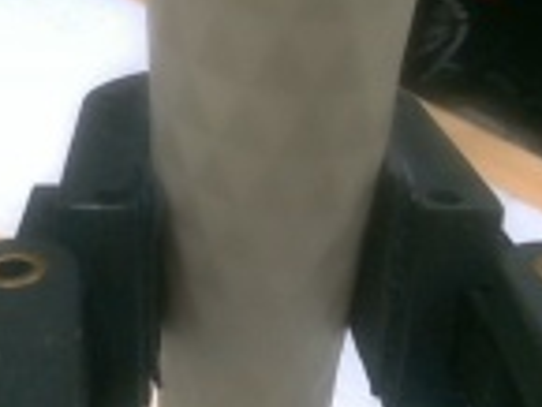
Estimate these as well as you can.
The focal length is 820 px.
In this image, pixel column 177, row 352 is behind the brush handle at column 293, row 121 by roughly 2.2 cm.
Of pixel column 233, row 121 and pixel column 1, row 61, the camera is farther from pixel column 1, row 61.
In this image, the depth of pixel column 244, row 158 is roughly 7.6 cm.
